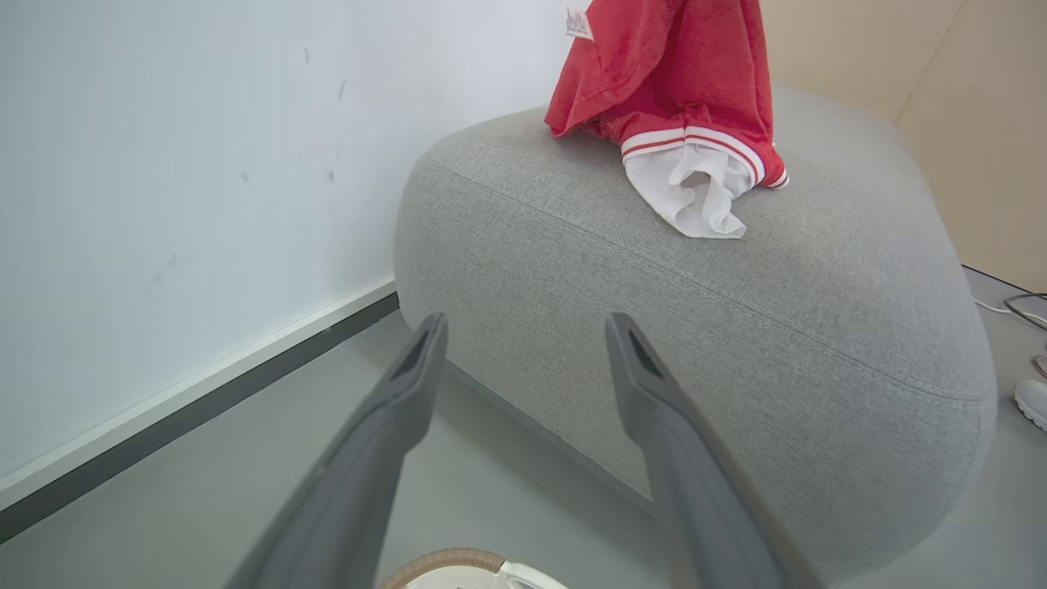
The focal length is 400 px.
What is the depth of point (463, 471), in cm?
48.2
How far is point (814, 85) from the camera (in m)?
1.037
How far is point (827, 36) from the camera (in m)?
0.982
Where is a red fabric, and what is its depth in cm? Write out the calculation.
Pixel: (671, 68)
Edge pixels: (572, 48), (770, 95)
Apparent size = √((770 − 572)² + (95 − 48)²) = 204 px
True size ≈ 17.1 cm
Depth = focal length × true size / apparent size = 400 × 17.1 / 204 = 33.5 cm
